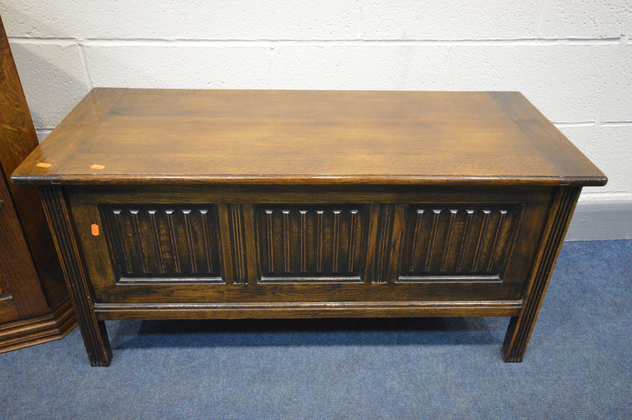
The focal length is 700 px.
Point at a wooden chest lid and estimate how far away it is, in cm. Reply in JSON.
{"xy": [307, 141], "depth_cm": 129.4}
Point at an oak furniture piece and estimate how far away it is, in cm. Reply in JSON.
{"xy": [307, 203], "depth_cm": 124.4}
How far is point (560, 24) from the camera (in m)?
1.52
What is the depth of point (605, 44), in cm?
156.0
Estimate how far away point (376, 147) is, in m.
1.27
